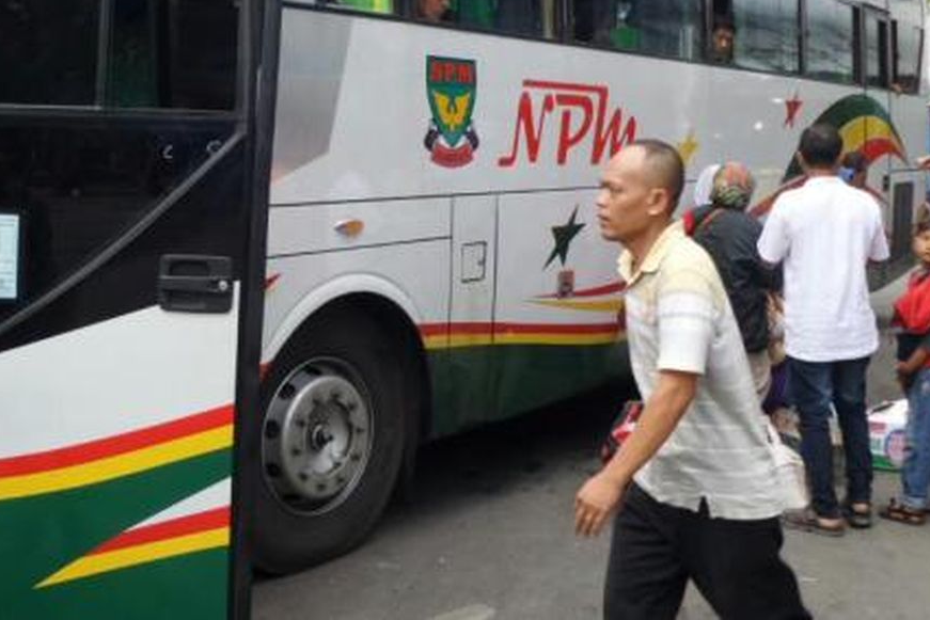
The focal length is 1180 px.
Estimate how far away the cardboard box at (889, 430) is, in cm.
610.2
